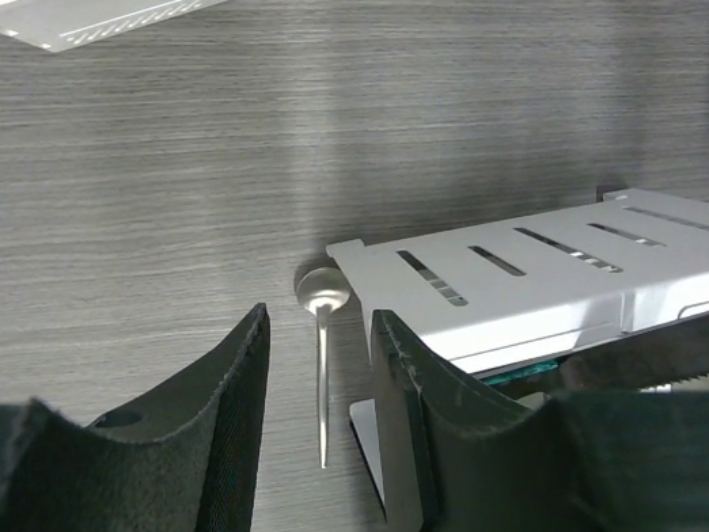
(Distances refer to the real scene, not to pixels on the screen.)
How far is the spot at pixel (x=23, y=225) from the spot at pixel (x=83, y=383)? Roughly is fine.
=> 0.09 m
What's the range from the camera to the spot at pixel (x=23, y=225)? Roughly is fine.
=> 0.26 m
Which one is closer up, the spot at pixel (x=349, y=333) or the spot at pixel (x=412, y=387)?
=> the spot at pixel (x=412, y=387)
distance camera the spot at pixel (x=706, y=277)
Roughly is fine.
=> 0.19 m
From the camera, how far is the spot at pixel (x=83, y=383)? Roughly is fine.
=> 0.28 m
How far would I have to move to get from the spot at pixel (x=412, y=387) to the spot at pixel (x=706, y=277) in a straight line? Roughly is fine.
=> 0.15 m
